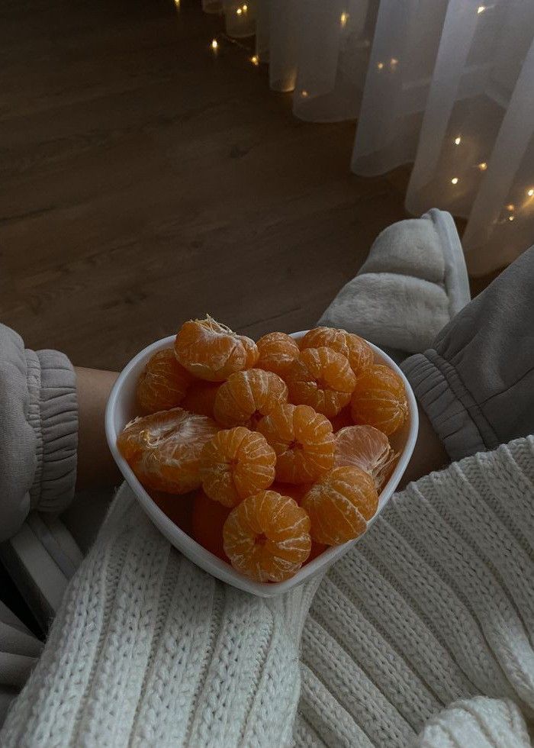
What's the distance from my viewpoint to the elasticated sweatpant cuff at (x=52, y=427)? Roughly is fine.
~66cm.
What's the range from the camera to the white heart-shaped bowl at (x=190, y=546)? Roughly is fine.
~53cm.
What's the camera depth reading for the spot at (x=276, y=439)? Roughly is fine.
~53cm.
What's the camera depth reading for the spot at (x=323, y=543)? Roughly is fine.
~53cm.
